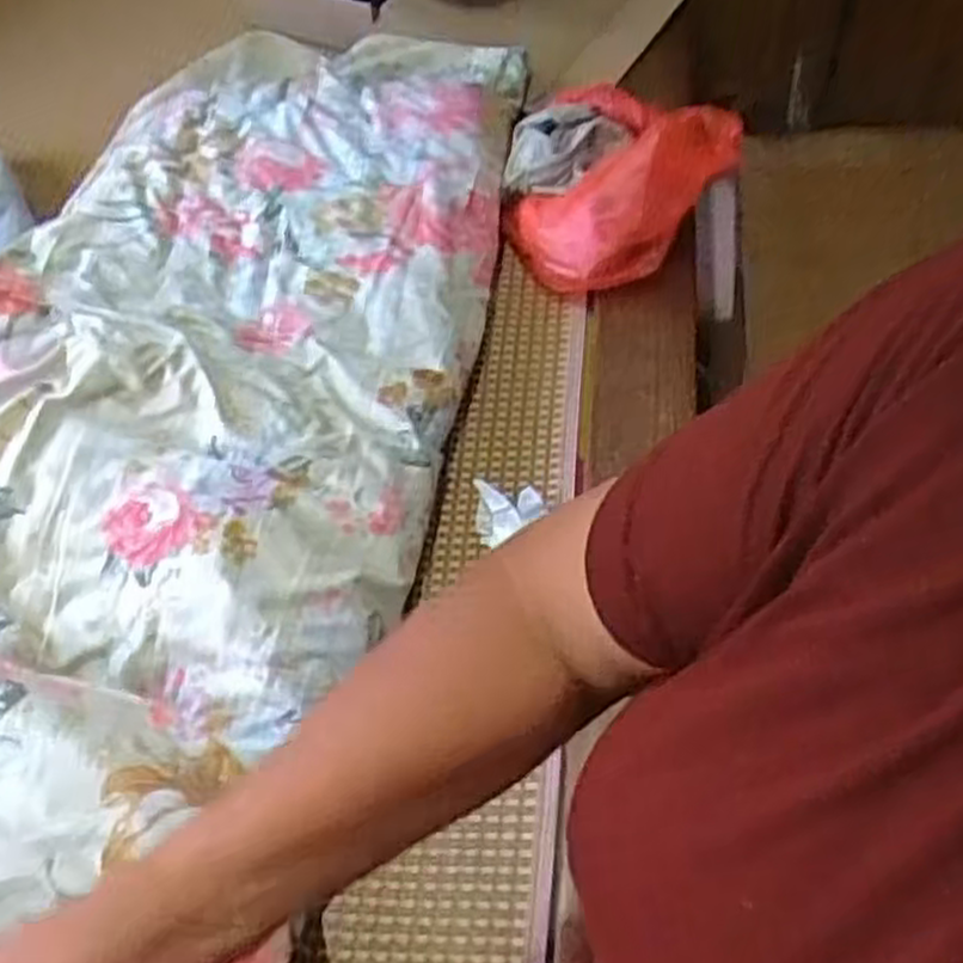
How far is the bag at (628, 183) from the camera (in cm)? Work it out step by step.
Opposite edges: (504, 234), (741, 122)
Real size ≈ 28.8 cm
Size in the image = √((741 − 504)² + (234 − 122)²) = 262 px
Focal length ≈ 960 px
Distance = focal length × real size / size in the image = 960 × 28.8 / 262 = 105.5 cm
